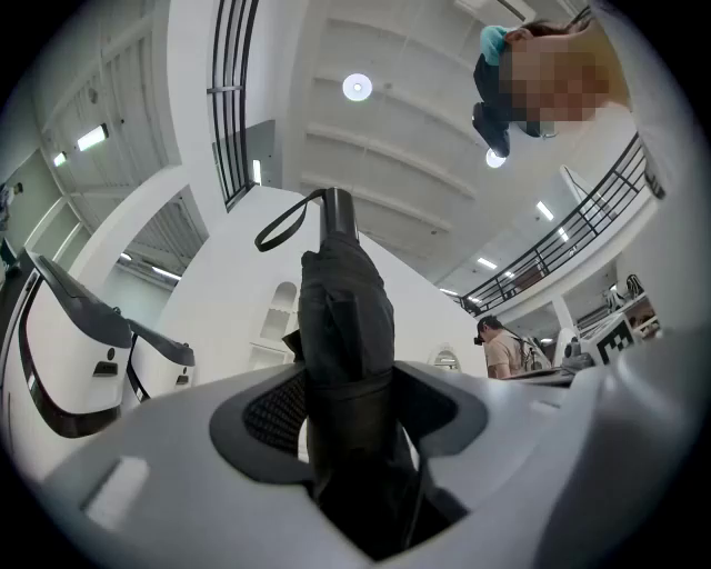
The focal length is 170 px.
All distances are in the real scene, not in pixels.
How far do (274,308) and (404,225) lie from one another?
5499 mm

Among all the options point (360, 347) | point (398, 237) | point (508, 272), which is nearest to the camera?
point (360, 347)

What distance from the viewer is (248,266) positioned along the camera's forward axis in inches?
66.77

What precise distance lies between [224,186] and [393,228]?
204.27 inches

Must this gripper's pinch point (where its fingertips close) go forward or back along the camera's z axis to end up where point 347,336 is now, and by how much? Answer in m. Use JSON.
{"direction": "back", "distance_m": 0.019}

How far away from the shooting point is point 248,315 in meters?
1.437

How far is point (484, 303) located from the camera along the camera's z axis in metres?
4.546

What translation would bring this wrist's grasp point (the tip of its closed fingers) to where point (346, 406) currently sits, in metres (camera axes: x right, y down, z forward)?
(-0.012, 0.021, -0.023)

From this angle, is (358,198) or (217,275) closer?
(217,275)

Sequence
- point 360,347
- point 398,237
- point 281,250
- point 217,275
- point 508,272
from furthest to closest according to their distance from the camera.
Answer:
point 398,237
point 508,272
point 281,250
point 217,275
point 360,347

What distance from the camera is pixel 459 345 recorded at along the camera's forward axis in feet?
6.296

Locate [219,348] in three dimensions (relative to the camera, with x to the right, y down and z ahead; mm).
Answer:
(-1186, 596, 1206)

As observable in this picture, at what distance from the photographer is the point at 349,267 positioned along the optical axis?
105mm

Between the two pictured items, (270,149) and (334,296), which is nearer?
(334,296)

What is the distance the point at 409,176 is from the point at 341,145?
2187 mm

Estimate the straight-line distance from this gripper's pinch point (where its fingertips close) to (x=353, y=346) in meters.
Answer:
0.026

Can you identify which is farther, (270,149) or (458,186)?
(458,186)

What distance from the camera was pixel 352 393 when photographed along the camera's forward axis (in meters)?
0.088

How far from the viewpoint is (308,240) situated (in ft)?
6.927

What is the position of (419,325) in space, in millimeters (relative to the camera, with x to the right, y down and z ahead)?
(807, 524, 1909)

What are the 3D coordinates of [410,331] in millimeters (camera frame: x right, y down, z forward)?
(666, 575, 1825)

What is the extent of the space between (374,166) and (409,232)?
2639 millimetres

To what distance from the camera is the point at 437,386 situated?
0.070 meters

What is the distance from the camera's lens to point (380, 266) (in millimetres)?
2229

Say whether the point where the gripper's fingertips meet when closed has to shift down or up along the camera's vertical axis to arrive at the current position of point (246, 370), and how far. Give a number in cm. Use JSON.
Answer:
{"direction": "down", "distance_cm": 59.1}

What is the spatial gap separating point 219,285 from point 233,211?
125.7cm

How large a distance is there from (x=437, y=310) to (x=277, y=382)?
7.813 ft
